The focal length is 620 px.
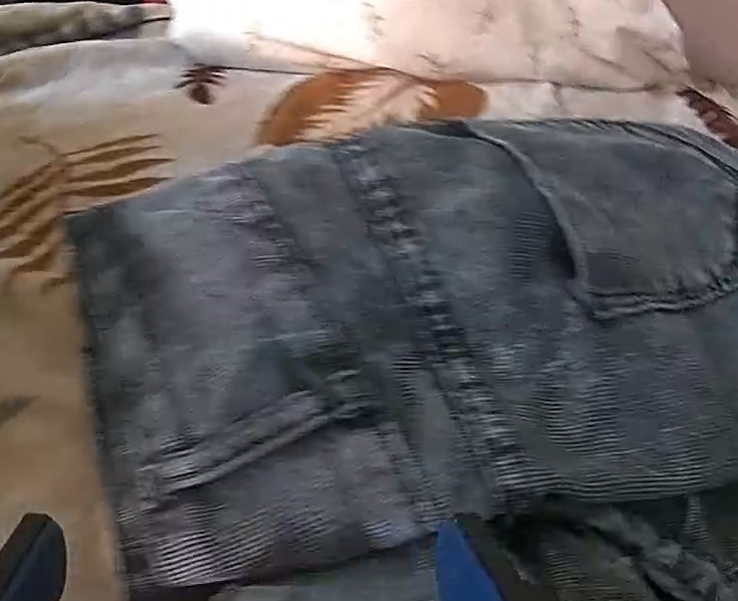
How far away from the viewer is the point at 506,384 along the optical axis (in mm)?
165

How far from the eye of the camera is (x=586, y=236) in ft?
0.64

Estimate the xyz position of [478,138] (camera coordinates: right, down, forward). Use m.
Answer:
(0.041, -0.058, 0.216)

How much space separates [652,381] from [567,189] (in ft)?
0.23

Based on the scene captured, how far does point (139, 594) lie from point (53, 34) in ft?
1.31

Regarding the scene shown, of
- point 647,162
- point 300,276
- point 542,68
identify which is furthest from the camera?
point 542,68

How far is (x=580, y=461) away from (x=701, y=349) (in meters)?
0.07

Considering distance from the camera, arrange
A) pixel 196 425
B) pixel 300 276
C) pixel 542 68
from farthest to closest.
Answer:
pixel 542 68 > pixel 300 276 > pixel 196 425

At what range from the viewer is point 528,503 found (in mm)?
148

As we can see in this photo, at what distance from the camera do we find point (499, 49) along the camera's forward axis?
38.8 cm

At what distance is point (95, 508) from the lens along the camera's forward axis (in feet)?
0.52

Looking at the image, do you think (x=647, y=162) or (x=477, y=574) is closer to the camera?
(x=477, y=574)

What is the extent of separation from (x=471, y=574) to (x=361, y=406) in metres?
0.07

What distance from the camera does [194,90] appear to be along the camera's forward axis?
1.207 feet

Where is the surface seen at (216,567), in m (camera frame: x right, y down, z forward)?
(-0.035, 0.064, 0.135)

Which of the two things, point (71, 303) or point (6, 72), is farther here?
point (6, 72)

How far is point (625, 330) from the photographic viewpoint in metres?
0.18

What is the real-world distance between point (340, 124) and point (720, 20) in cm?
42.5

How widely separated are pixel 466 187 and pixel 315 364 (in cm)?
7.9

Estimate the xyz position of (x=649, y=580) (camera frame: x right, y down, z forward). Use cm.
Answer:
(7.9, 7.1, 14.2)

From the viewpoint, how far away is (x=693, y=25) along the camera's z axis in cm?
48.1

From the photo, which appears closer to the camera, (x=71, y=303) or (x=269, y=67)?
(x=71, y=303)

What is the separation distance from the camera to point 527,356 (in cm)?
17.0
